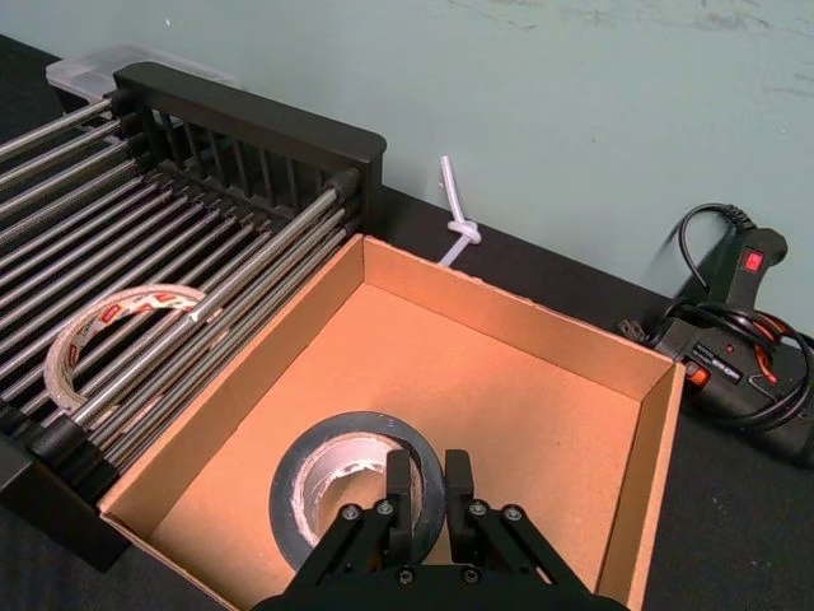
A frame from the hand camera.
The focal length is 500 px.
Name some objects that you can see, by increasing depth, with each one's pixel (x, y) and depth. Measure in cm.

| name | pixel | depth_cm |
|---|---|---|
| white tape roll | [61, 360] | 25.8 |
| cardboard box | [566, 420] | 27.4 |
| metal rod rack | [230, 195] | 37.0 |
| clear plastic container | [79, 82] | 42.3 |

